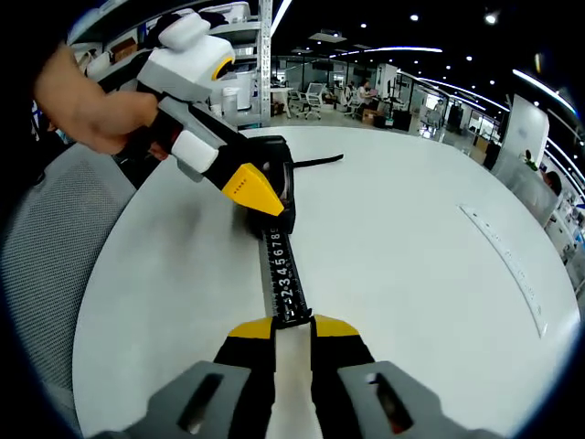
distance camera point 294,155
0.344 m.
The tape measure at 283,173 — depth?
0.165 m.
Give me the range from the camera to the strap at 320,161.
0.318 m.
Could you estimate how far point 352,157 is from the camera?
0.351 m.
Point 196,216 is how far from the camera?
0.213 m.
